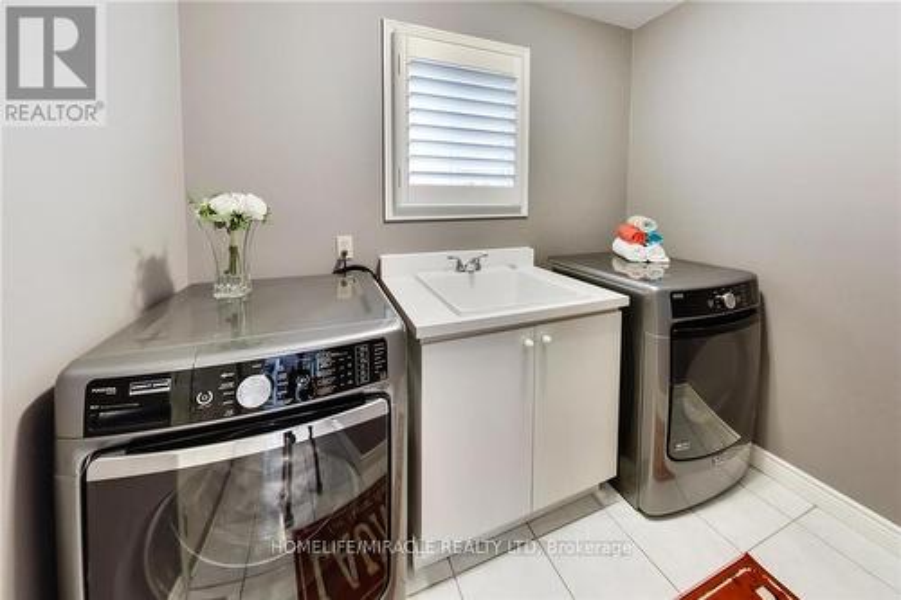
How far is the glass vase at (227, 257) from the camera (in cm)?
132.4
